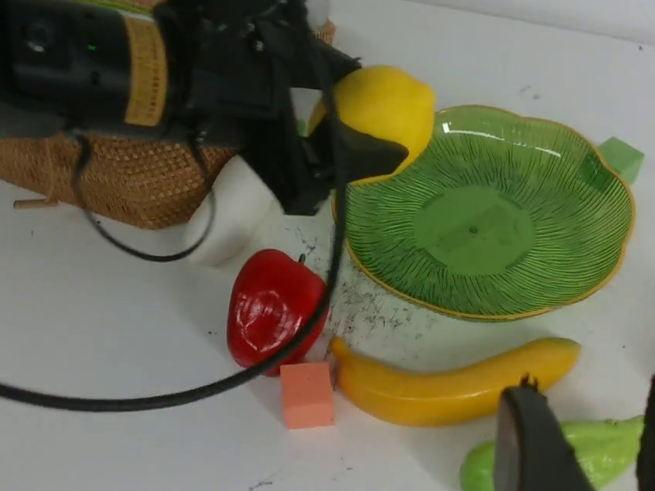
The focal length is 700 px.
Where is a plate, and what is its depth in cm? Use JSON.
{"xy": [490, 230], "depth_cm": 62.4}
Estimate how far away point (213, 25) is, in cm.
32.3
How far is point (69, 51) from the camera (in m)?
0.295
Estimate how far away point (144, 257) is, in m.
0.636
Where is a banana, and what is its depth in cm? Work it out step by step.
Pixel: (448, 397)
Opposite edges: (337, 381), (556, 382)
Apparent size = √((556 - 337)² + (382 - 381)²) = 219 px
Physical size ≈ 15.8 cm
Distance = focal length × physical size / apparent size = 700 × 15.8 / 219 = 50.5 cm
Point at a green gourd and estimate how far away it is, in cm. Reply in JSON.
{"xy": [603, 441], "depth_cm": 44.9}
